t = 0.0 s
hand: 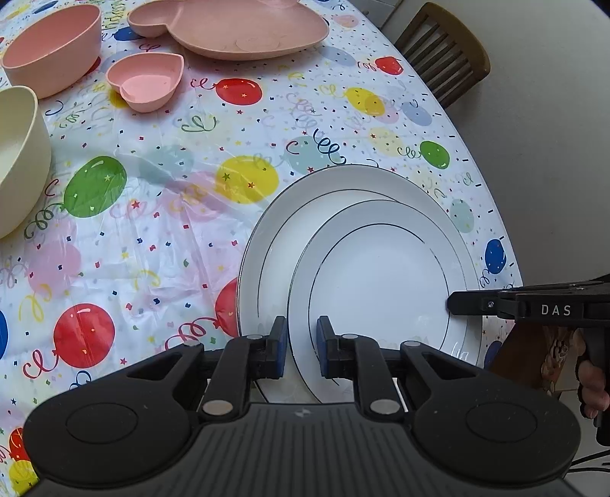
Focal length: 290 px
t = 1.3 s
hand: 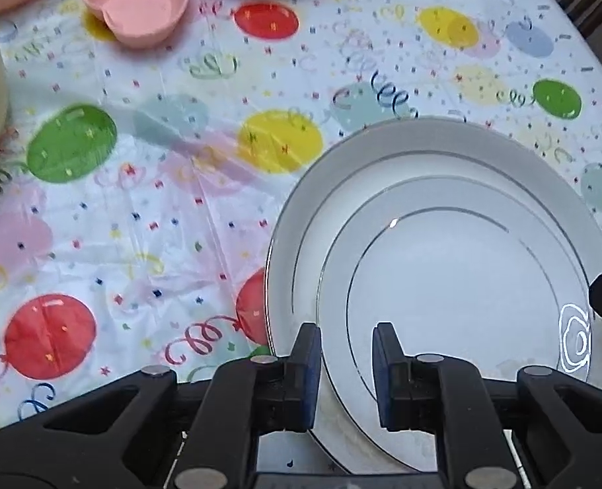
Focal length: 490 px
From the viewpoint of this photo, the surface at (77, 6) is 27.8 cm away.
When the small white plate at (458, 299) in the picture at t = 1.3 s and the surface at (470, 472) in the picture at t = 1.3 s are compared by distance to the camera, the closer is the surface at (470, 472) in the picture at t = 1.3 s.
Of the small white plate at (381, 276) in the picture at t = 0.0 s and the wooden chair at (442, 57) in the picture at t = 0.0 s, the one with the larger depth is the wooden chair.
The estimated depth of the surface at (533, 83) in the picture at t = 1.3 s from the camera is 34.0 cm.
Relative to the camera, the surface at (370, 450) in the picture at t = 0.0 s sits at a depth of 4.6 cm.
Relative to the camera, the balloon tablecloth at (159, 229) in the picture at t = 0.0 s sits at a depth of 17.1 cm.
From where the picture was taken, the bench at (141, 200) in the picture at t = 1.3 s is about 24.2 cm away.
